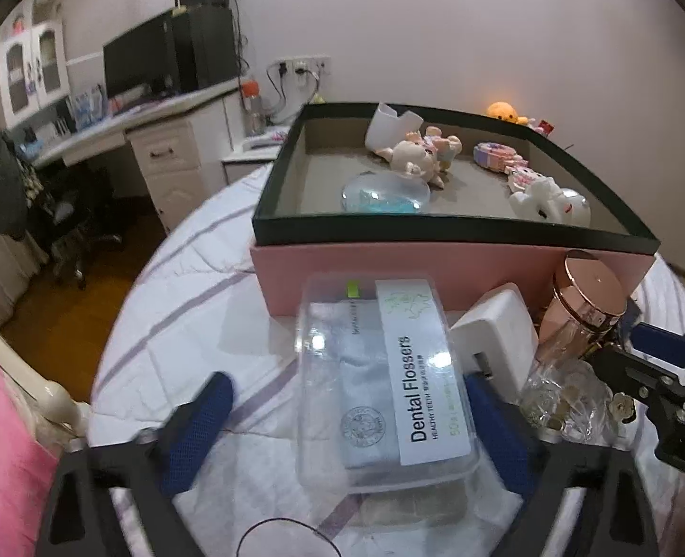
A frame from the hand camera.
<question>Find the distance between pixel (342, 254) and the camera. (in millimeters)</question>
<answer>121 mm</answer>
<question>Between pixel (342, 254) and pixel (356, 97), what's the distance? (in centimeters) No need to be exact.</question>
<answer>128 cm</answer>
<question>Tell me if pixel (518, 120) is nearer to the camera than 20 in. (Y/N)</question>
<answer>N</answer>
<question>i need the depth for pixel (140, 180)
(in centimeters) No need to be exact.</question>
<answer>153 cm</answer>
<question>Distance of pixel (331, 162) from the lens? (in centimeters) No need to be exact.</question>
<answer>28 cm</answer>
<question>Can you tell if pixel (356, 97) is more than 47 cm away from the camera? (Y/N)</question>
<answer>Y</answer>
